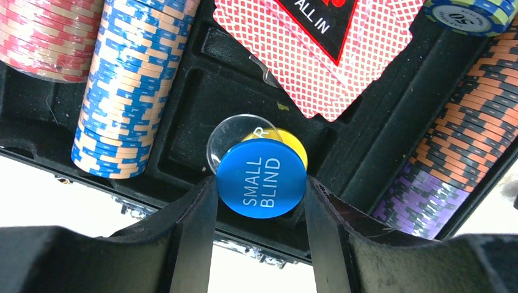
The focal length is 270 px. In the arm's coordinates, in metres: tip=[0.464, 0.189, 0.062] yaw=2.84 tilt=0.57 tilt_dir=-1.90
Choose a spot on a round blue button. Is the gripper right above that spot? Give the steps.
Round blue button: pixel (261, 175)
Spot straight below the gripper: (260, 197)
Gap right in the image ≈ 0.001 m
Gap up in the image ≈ 0.014 m
Image right, in the arm's axes = (cos(yaw), sin(yaw)) = (cos(2.84), sin(2.84)) = (-0.955, 0.297)
Image up, in the arm's axes = (-sin(yaw), cos(yaw)) = (-0.297, -0.955)
Move = gap right · image right + gap up · image up = 0.001 · (-0.955, 0.297) + 0.014 · (-0.297, -0.955) = (-0.005, -0.013) m
Goal = tip + move = (0.464, 0.189) + (-0.005, -0.013) = (0.459, 0.176) m
Length of the move = √((-0.005)² + (-0.013)²) = 0.014 m
Lined up (within 0.02 m)? 0.014 < 0.02, so yes
